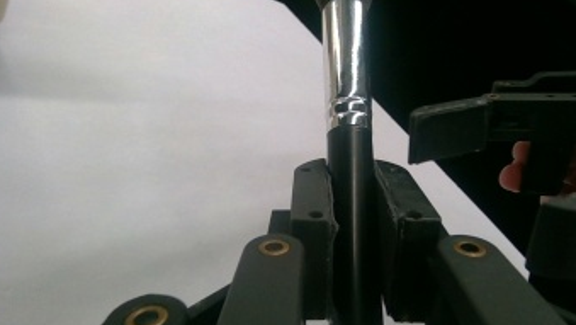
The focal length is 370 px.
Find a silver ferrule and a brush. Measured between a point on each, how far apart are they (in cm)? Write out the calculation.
Silver ferrule: at (344, 55), depth ≈ 9.6 cm
Brush: at (362, 288), depth ≈ 7.9 cm
Difference across the image ≈ 5.6 cm
Depth difference = 9.6 - 7.9 = 1.7 cm
Straight-line distance = √(difference across the image² + depth difference²) = √(5.6² + 1.7²) = 5.9 cm
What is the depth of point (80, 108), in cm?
17.8
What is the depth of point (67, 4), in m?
0.227
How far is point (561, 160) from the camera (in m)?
0.170
